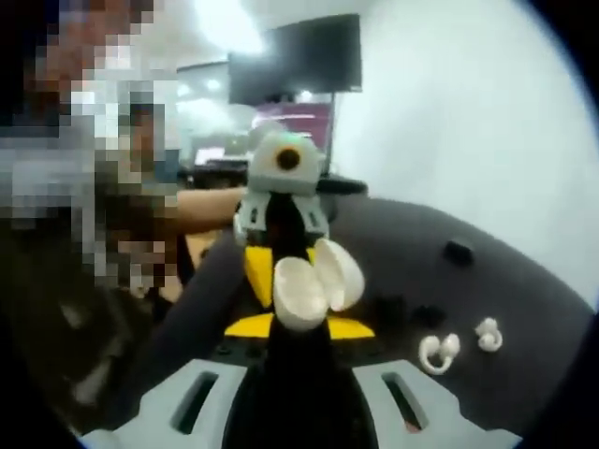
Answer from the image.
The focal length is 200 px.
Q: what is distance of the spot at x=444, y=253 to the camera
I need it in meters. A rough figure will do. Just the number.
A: 0.25
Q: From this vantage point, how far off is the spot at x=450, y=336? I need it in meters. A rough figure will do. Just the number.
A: 0.08
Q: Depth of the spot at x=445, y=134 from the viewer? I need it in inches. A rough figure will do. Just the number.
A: 22
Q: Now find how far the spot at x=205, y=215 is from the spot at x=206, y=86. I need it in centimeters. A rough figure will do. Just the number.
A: 284
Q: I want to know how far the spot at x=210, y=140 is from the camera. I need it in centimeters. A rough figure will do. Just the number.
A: 228
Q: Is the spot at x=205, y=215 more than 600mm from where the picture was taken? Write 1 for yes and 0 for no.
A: 0
